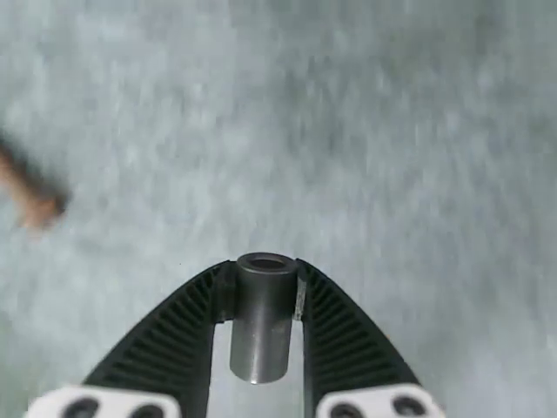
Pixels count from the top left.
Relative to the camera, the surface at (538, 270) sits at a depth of 7.2 inches.
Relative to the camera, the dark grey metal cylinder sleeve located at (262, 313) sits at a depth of 4.6 inches.
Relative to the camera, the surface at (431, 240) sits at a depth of 7.0 inches.
